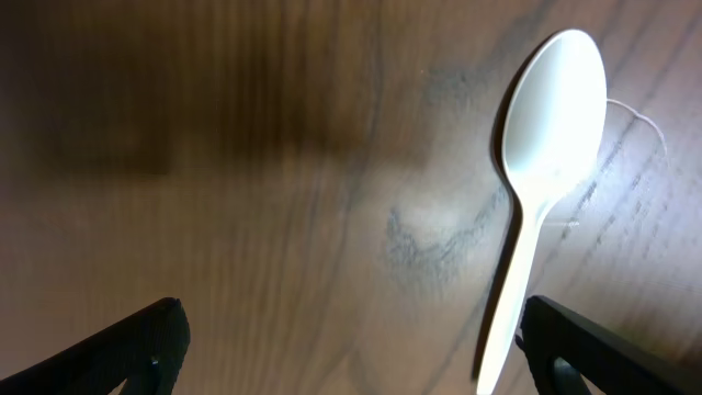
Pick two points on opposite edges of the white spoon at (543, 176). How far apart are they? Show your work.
True size ≈ 14.3 cm
Edges: (509, 347), (573, 30)
Size in pixels = √((573 - 509)² + (347 - 30)²) = 323 px
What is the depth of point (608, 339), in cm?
6.8
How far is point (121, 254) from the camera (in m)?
0.158
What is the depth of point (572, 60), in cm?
12.6
